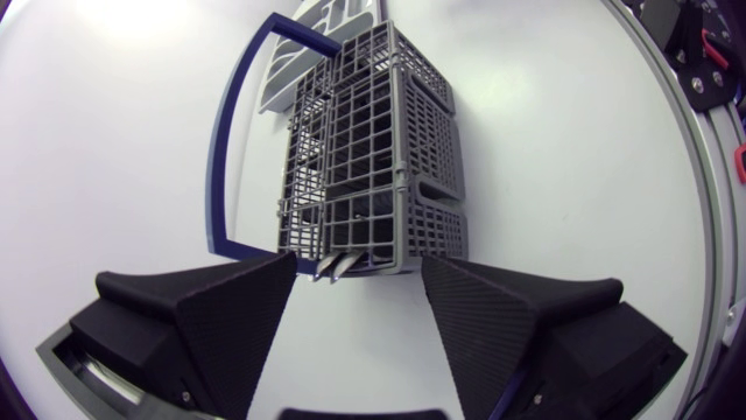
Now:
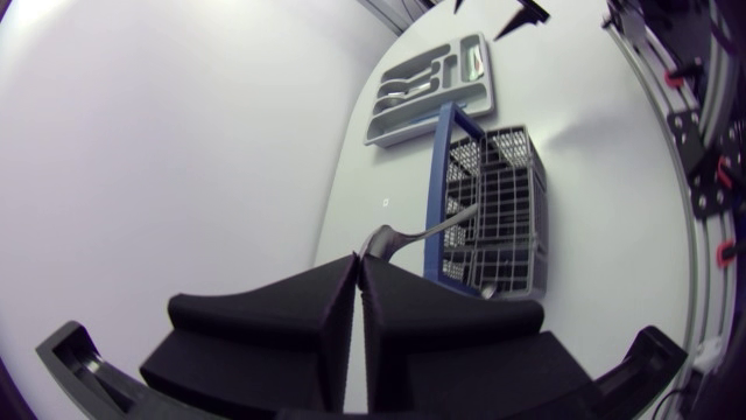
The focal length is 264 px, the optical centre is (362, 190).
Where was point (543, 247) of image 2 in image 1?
[448, 191]
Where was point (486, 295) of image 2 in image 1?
[337, 272]
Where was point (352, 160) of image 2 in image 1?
[256, 134]
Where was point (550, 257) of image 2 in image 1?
[471, 204]
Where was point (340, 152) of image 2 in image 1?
[248, 128]
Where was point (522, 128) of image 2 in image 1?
[386, 26]
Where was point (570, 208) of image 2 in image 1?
[492, 129]
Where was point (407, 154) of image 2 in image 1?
hidden
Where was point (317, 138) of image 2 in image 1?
hidden
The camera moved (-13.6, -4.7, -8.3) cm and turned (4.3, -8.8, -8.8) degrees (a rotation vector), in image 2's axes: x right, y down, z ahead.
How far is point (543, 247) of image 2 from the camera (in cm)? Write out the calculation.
In image 1: (448, 191)
Lens distortion: too large to triangulate
Depth by eye ≈ 28.9 cm
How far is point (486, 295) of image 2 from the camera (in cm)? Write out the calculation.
In image 1: (337, 272)
Lens distortion: too large to triangulate
Depth by eye ≈ 24.8 cm
